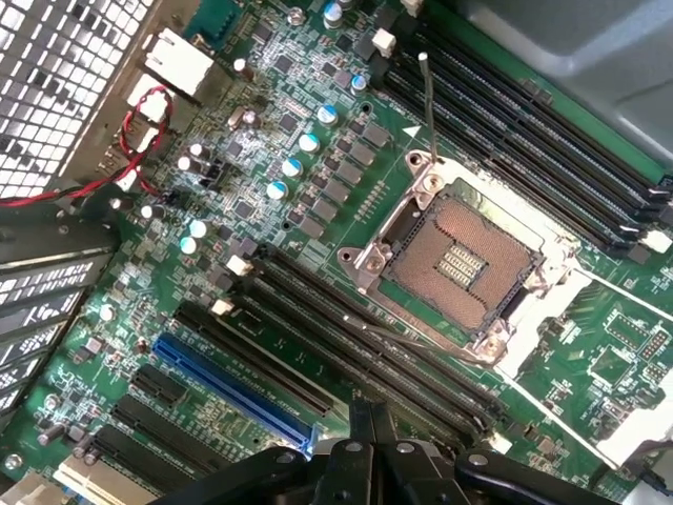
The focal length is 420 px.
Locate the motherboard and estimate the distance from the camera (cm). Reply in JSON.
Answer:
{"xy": [315, 158], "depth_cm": 19.7}

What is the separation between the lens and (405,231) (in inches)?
7.87

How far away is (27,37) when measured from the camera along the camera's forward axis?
0.12 metres

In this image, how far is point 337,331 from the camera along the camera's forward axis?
206 mm

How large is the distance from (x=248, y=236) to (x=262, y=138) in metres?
0.05

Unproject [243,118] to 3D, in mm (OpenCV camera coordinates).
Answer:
(-41, -62, 185)

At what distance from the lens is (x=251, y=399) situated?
0.21 meters

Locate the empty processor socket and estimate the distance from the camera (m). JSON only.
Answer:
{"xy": [464, 262], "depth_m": 0.201}

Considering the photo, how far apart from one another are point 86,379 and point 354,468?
0.18 metres

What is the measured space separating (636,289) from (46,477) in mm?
321

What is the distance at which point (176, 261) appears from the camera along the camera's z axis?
0.676ft

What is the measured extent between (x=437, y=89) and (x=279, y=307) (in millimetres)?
126

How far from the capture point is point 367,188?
19.8 centimetres

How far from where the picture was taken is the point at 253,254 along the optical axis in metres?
0.19

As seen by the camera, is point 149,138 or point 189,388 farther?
point 189,388

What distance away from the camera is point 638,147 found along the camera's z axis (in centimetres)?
18.9

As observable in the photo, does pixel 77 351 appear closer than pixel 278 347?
No

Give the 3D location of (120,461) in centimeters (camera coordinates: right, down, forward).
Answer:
(-10.9, 10.4, 20.8)
